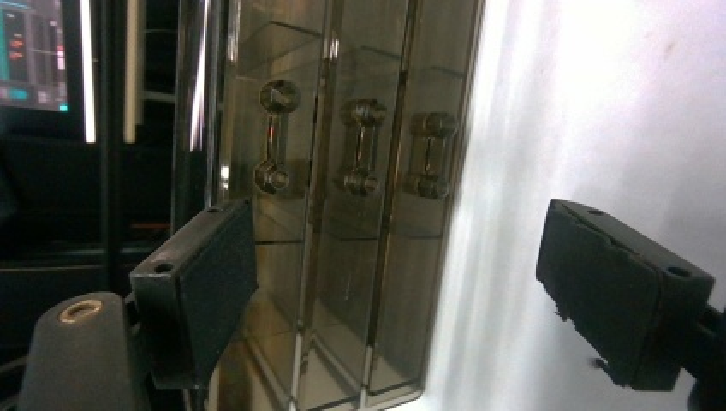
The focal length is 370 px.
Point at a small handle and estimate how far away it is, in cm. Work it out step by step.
Location: (278, 93)
Edges: (272, 192), (280, 81)
Size in the image = √((280 − 272)² + (192 − 81)²) = 111 px
Physical size ≈ 3.6 cm
Distance = focal length × physical size ÷ size in the image = 370 × 3.6 ÷ 111 = 12.0 cm
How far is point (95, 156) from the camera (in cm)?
136.9
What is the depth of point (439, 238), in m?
0.170
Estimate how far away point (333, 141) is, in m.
0.134
